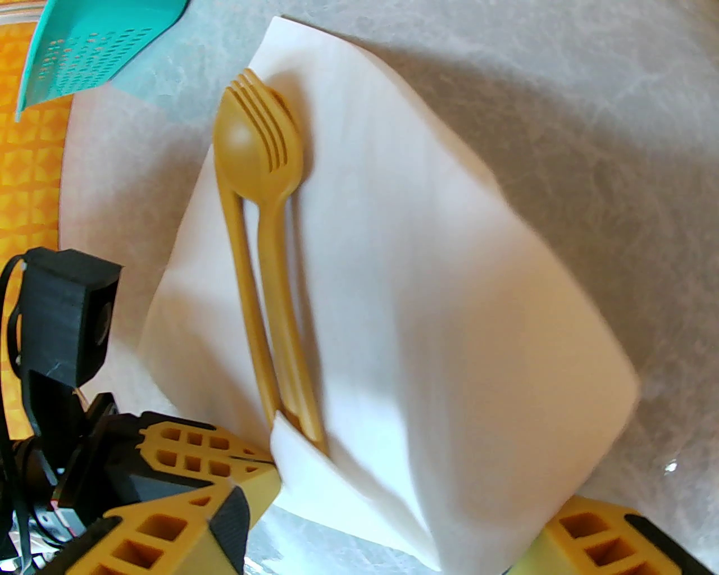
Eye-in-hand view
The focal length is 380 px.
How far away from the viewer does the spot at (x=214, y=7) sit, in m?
0.143
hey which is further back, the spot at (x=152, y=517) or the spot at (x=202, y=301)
spot at (x=202, y=301)
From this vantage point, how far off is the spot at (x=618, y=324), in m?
0.077
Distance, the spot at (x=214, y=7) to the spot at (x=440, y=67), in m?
0.156
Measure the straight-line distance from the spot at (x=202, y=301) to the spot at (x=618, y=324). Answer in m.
0.168
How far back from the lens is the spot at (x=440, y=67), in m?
0.090
